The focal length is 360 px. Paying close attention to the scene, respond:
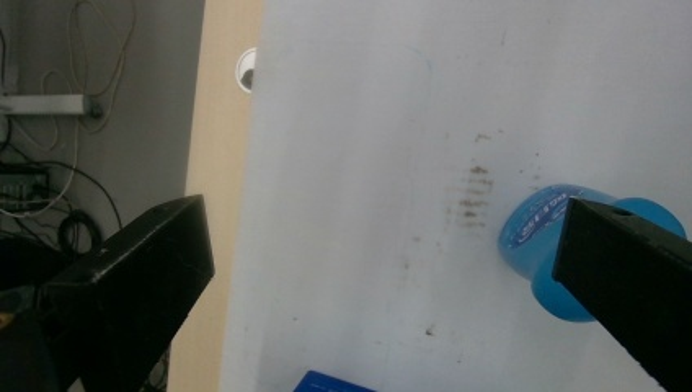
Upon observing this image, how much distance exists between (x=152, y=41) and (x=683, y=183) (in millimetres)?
1404

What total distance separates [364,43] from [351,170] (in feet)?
0.45

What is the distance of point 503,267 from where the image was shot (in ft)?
1.17

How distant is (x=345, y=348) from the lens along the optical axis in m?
0.41

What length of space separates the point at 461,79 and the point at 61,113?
1456 millimetres

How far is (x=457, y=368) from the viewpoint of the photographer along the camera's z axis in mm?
375

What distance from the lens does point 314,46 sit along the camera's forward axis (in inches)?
15.40

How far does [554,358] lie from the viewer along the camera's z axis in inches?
13.82

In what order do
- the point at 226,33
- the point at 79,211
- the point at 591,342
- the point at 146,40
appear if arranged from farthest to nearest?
the point at 79,211
the point at 146,40
the point at 226,33
the point at 591,342

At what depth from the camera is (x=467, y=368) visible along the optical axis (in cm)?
37.3

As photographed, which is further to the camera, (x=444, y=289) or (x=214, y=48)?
(x=214, y=48)

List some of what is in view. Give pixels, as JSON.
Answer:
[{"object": "blue bottle", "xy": [541, 249]}]

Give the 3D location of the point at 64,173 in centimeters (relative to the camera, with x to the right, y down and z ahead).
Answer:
(-106.7, -8.5, 133.0)

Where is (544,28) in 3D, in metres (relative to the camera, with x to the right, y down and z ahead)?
(0.187, -0.159, 0.333)

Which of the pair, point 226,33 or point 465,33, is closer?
point 465,33

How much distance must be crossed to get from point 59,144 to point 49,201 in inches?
8.64

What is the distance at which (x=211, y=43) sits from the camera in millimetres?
443

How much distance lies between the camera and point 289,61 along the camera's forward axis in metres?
0.40
